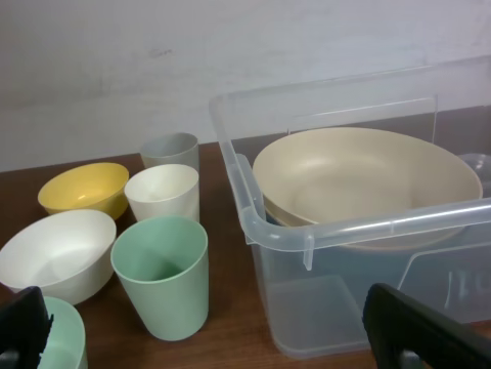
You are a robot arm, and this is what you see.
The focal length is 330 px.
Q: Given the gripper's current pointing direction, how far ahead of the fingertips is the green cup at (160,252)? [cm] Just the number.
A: 16.7
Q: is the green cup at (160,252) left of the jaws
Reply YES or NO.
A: YES
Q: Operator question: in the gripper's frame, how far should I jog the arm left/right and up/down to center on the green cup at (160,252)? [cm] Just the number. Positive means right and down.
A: [-4.4, 11.1]
